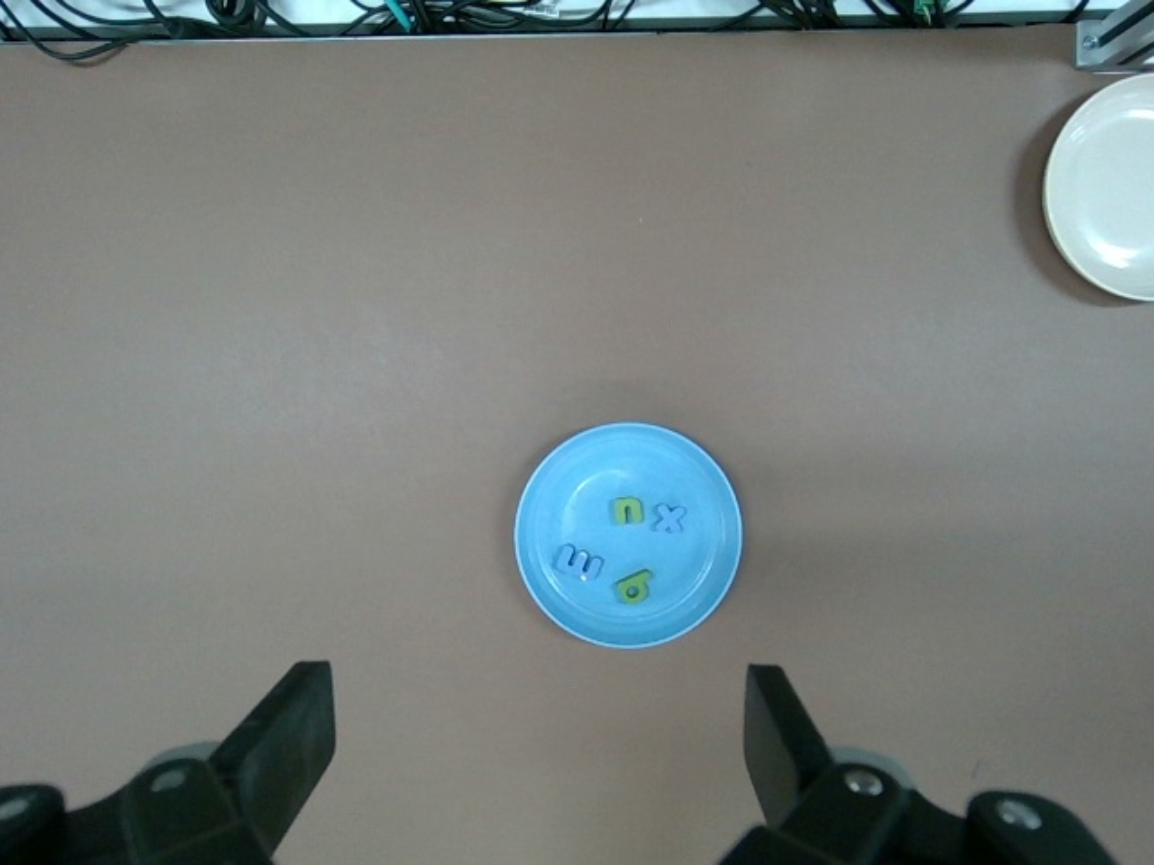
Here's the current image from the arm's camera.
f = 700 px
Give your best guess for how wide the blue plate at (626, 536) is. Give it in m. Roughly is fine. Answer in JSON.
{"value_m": 0.20}

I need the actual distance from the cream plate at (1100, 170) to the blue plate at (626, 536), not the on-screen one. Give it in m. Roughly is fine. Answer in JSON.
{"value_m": 0.54}

